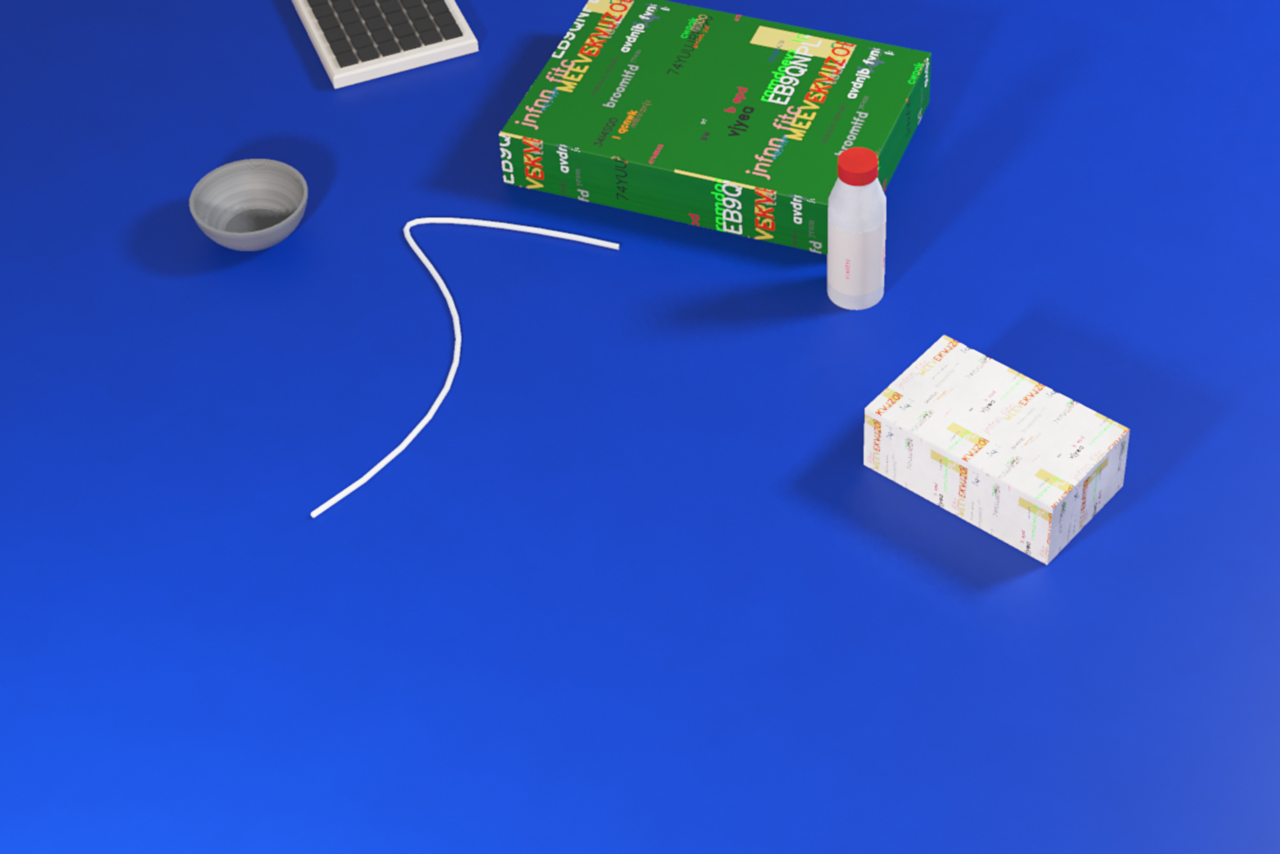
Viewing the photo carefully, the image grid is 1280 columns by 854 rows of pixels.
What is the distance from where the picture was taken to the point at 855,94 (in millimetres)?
2112

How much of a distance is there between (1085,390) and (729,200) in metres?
0.324

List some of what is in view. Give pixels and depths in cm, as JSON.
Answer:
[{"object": "bowl", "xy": [249, 203], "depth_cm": 212.0}]

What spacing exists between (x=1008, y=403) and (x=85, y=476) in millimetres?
677

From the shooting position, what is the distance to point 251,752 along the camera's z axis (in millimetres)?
1729

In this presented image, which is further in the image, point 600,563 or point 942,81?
point 942,81

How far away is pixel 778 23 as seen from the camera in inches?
85.99

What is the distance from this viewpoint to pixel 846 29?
7.419 ft

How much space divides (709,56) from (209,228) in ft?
1.436

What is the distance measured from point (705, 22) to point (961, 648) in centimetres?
67.0

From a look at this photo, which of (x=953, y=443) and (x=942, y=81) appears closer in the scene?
(x=953, y=443)

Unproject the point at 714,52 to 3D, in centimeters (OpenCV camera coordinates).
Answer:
(6.2, -31.1, 216.0)

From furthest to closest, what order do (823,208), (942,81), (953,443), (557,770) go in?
(942,81)
(823,208)
(953,443)
(557,770)

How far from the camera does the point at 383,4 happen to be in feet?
7.512

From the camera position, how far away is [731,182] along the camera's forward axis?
2.041 m

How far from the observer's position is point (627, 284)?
2.041m

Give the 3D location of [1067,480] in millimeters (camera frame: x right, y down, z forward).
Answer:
(294, 37, 1790)

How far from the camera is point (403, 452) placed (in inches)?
75.63
